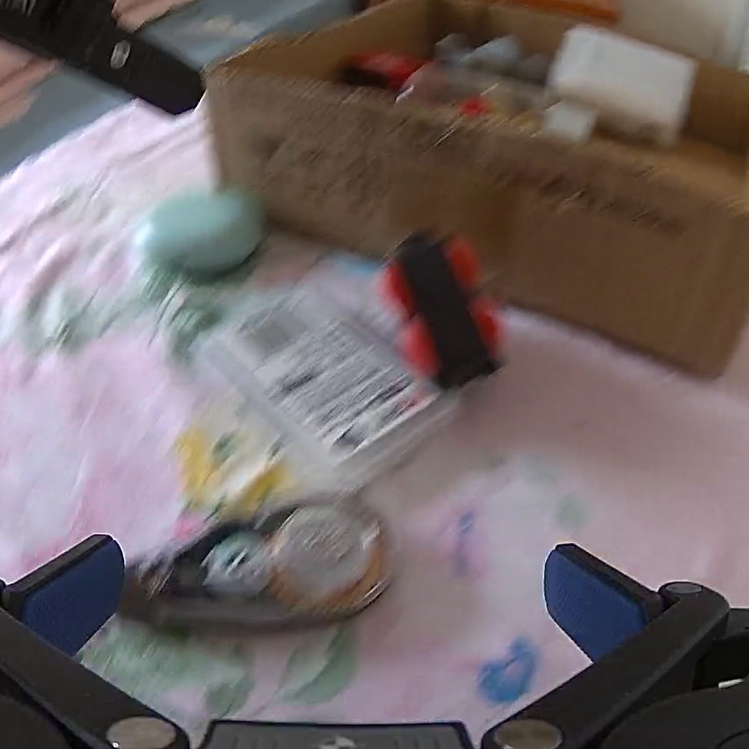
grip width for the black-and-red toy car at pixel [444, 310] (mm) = 28
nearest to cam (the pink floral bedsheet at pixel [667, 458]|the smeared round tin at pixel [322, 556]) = smeared round tin
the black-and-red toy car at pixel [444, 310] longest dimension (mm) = 53
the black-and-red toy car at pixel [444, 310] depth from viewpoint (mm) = 205
